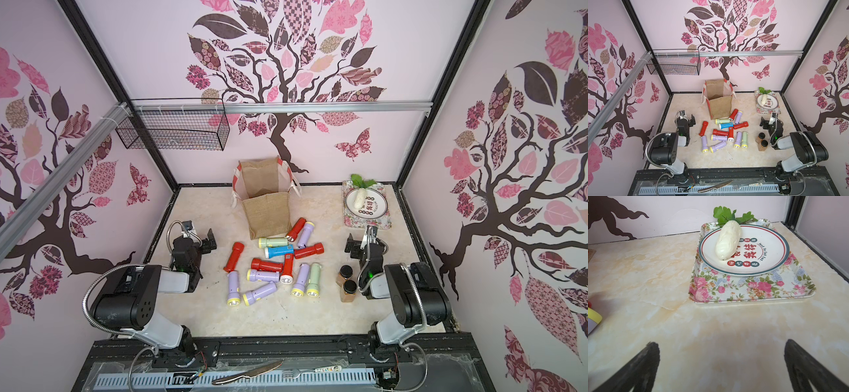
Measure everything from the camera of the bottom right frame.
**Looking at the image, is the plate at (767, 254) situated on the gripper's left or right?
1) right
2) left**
1

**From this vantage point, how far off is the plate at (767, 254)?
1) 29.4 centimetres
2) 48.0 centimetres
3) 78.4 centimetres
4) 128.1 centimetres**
1

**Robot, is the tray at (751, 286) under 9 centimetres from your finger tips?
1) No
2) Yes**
1

